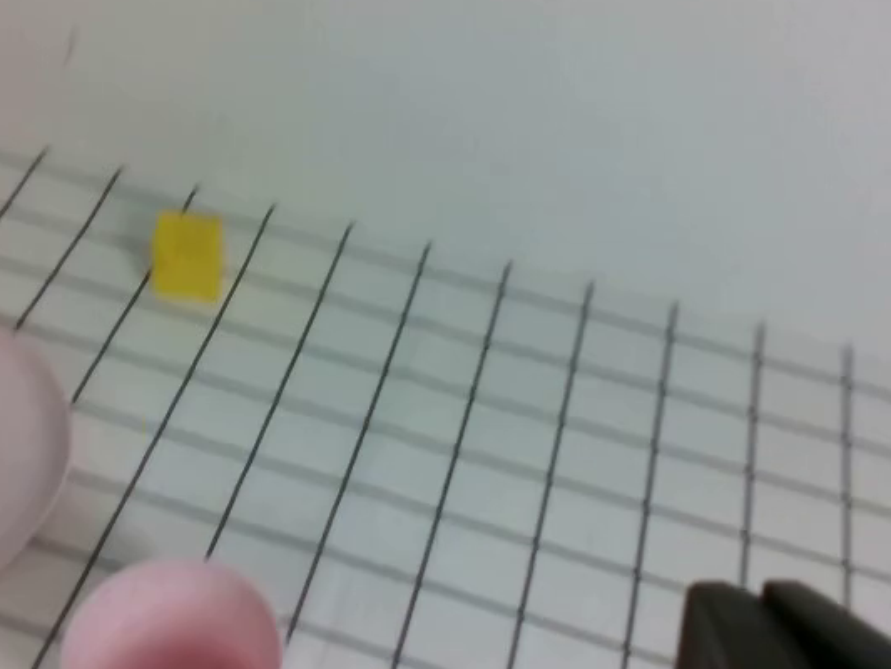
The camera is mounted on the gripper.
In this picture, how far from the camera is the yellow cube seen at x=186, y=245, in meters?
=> 0.600
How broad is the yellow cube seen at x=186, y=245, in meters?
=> 0.040
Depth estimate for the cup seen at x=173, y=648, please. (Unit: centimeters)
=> 46.1
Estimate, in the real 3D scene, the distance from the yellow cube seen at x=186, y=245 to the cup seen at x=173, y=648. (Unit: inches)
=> 9.7
